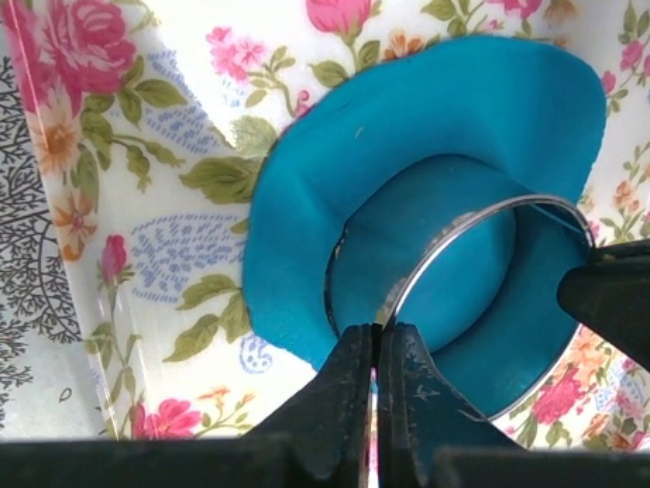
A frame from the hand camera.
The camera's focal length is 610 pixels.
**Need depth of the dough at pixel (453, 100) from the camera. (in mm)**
153

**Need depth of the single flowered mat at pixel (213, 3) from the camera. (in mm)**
125

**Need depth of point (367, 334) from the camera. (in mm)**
127

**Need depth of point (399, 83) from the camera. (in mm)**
146

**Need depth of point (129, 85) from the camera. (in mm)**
126

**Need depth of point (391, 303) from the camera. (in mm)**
136

